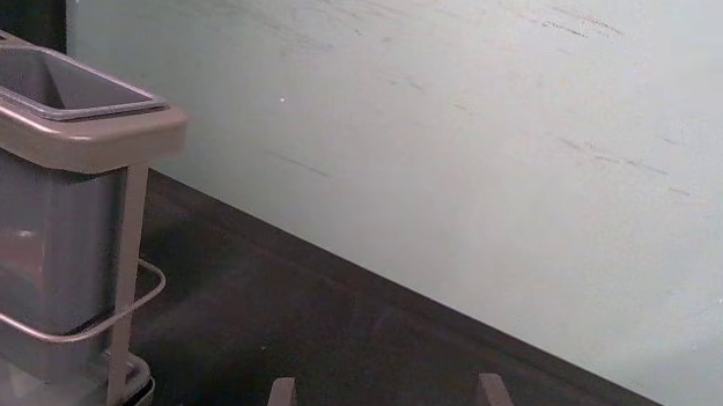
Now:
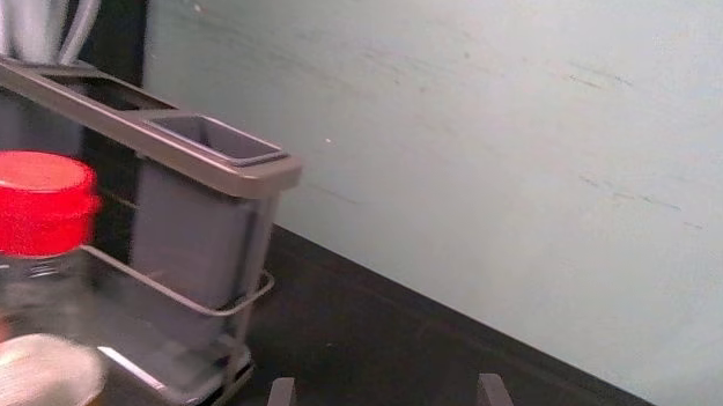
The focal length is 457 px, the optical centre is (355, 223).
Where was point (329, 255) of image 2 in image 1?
[273, 232]
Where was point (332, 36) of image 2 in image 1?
out of view
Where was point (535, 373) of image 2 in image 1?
[511, 367]
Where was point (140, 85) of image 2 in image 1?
[63, 35]
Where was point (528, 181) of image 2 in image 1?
[503, 143]
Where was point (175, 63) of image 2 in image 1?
[102, 9]
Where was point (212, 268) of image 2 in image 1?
[51, 274]
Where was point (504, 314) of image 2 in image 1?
[477, 288]
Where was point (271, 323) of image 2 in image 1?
[191, 323]
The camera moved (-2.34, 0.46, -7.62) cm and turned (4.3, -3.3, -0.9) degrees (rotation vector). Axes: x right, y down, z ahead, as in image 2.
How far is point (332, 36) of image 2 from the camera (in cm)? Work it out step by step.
In image 1: out of view, so can't triangulate
Depth: about 74.9 cm
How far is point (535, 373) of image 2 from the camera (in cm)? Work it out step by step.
In image 1: (511, 367)
Lens distortion: small
Without the rotation = (511, 367) rotated by (-4.3, 3.3, 0.9) degrees = (543, 412)
Parallax in y = 412 - 373 = 39 px
Pixels from centre = 412 - 223 = 189 px
Depth = (focal length * move down - pixels from centre * move ahead) / parallax = (457 * 0.46 - 189 * (-7.62)) / 39 = (210.22 - (-1440.18)) / 39 = 1650.4 / 39 = 42.3 cm
